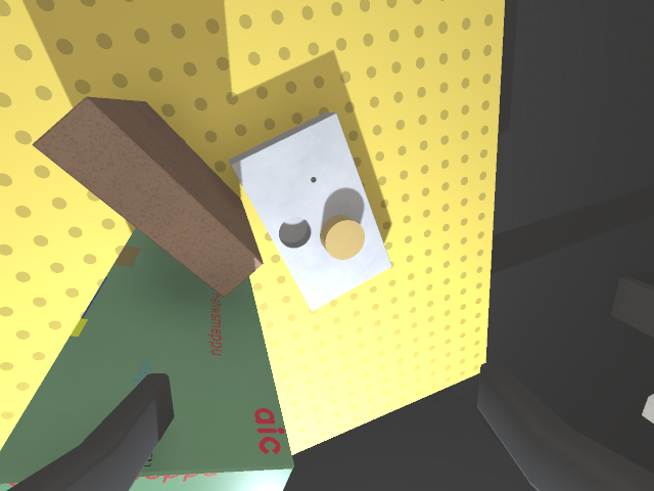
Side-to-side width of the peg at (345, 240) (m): 0.041 m
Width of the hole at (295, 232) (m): 0.032 m
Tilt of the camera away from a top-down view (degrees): 29 degrees
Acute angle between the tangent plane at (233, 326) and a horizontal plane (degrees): 90 degrees
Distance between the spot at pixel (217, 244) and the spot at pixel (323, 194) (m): 0.156 m
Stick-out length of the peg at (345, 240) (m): 0.018 m
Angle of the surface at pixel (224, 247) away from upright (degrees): 90 degrees
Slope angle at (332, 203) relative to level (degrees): 0 degrees
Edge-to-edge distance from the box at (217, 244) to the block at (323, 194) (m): 0.008 m
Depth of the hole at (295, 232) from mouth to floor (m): 0.015 m
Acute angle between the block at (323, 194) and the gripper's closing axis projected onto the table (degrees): 68 degrees
